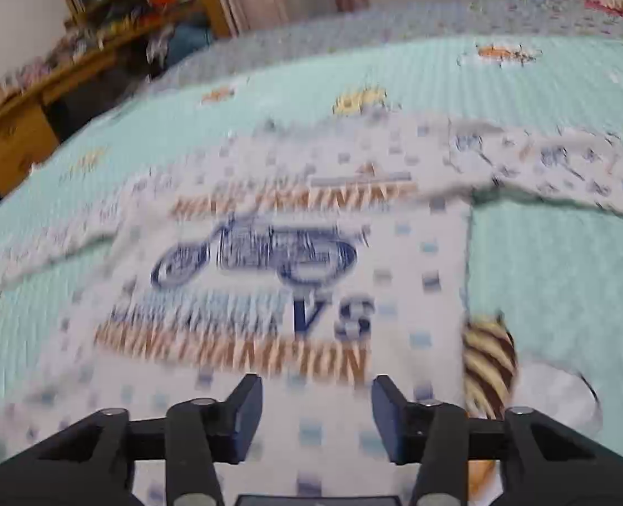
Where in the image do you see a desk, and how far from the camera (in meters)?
(13,129), 1.343 meters

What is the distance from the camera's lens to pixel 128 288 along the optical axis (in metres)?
0.345

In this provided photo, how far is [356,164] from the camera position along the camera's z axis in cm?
39.9

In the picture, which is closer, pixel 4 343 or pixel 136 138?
pixel 4 343

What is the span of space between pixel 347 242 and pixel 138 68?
2482mm

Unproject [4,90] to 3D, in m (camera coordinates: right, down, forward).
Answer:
(-1.649, -0.910, 1.655)

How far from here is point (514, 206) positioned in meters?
0.288

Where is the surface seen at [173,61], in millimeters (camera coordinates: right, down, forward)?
(-819, -1155, 2203)

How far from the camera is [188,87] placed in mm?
1035

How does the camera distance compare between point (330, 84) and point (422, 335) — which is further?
point (330, 84)

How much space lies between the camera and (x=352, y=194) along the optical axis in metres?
0.356

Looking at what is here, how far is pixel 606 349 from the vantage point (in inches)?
7.01

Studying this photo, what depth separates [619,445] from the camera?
139 mm

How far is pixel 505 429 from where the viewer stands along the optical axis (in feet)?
0.252

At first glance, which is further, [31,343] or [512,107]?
[512,107]

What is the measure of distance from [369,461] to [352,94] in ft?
1.729

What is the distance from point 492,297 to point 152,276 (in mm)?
273

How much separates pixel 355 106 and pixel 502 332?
0.408 metres
